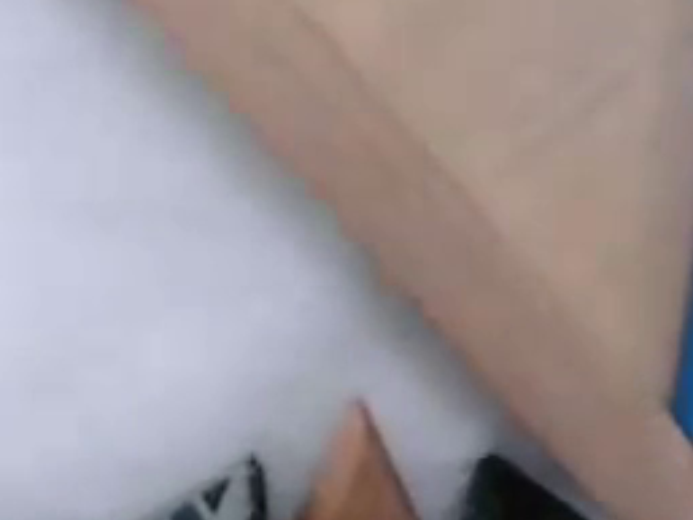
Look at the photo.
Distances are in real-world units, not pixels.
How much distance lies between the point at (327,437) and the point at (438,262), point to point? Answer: about 0.020 m
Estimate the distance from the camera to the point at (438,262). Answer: about 0.107 m
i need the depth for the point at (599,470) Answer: about 0.112 m
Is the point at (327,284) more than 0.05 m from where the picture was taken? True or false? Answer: true
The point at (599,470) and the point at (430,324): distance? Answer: about 0.021 m
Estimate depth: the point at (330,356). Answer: about 0.111 m
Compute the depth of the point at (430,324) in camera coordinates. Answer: about 0.111 m
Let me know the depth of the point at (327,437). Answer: about 0.114 m
